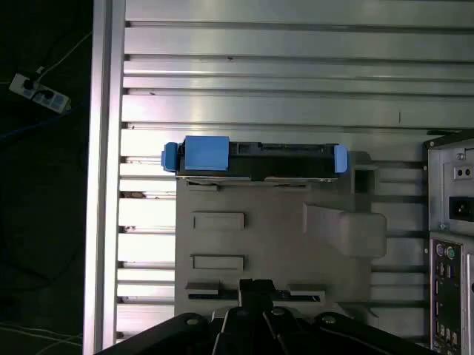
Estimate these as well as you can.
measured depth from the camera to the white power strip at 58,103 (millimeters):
1122
